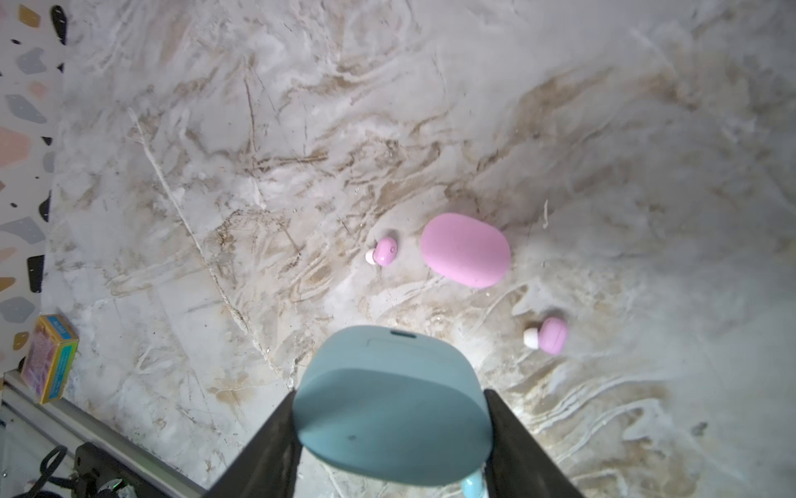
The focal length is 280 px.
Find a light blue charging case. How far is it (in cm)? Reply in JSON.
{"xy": [391, 413], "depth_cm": 7.9}
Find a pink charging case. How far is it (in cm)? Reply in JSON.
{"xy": [465, 250], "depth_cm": 18.3}
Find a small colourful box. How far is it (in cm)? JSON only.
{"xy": [62, 341], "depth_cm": 35.1}
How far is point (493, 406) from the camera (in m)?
0.09
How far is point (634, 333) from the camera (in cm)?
17.4
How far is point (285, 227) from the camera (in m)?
0.26
